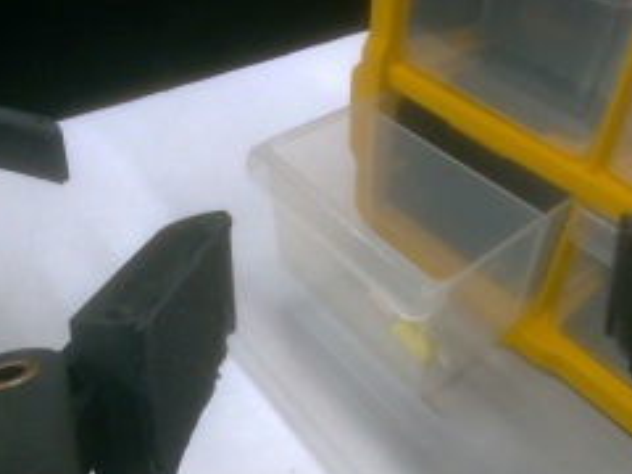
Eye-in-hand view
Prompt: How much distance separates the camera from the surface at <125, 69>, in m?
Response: Close to 0.498 m.

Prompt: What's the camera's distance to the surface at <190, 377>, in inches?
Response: Looks like 3.1 in.

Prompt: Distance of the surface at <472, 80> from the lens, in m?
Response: It's 0.263 m away.

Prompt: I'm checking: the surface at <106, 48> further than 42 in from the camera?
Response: no

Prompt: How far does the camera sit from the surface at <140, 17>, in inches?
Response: Maybe 18.9 in.

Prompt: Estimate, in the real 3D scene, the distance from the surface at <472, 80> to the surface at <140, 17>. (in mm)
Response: My estimate is 328 mm.

